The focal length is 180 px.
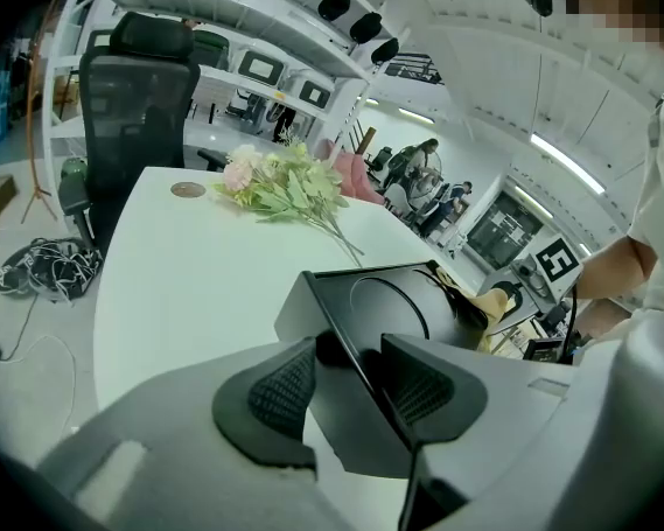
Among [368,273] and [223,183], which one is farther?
[223,183]

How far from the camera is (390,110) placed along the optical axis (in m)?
3.821

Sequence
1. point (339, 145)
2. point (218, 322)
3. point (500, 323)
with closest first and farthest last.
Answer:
1. point (218, 322)
2. point (500, 323)
3. point (339, 145)

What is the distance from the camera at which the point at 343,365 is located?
0.332 ft

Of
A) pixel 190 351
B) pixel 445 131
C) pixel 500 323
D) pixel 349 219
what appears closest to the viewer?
pixel 190 351

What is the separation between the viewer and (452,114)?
2696 mm

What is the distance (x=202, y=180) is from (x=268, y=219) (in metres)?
0.169

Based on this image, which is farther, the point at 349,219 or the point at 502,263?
the point at 502,263

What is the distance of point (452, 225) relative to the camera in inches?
149.83

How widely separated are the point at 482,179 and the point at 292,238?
4.952 m

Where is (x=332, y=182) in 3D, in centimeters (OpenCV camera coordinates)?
(-0.2, -18.3, 36.5)

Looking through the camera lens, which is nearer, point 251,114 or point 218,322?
point 218,322

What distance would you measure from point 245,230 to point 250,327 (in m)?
0.150

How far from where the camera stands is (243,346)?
143mm

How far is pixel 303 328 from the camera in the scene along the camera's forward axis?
0.117 m

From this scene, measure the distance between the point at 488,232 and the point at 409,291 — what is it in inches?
232.31

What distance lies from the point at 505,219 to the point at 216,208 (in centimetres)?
613.6

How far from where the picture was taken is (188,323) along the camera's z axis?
13.1cm

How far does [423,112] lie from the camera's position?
3.303 meters

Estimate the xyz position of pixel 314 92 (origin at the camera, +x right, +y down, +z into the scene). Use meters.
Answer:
(-0.149, -1.228, 0.938)

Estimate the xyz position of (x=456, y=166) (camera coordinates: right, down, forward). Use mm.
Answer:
(3040, -2419, 3346)

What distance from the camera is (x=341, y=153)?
178.4 cm

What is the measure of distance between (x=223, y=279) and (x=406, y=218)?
2.314m
